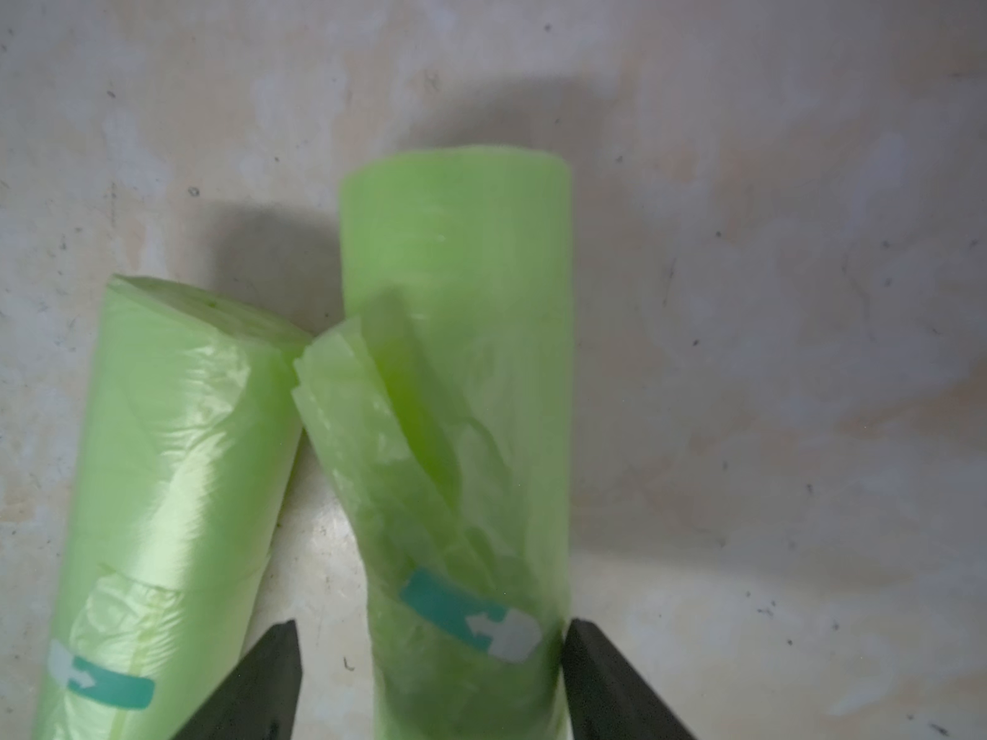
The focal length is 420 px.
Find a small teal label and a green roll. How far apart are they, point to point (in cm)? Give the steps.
Small teal label: pixel (123, 690), depth ≈ 10.6 cm
Green roll: pixel (193, 427), depth ≈ 9.2 cm
Gap across the image ≈ 6.8 cm
Depth gap = 10.6 - 9.2 = 1.4 cm
Distance = √(gap across the image² + depth gap²) = √(6.8² + 1.4²) = 6.9 cm
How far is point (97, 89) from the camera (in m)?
0.123
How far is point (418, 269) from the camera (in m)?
0.071
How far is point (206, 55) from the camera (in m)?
0.116
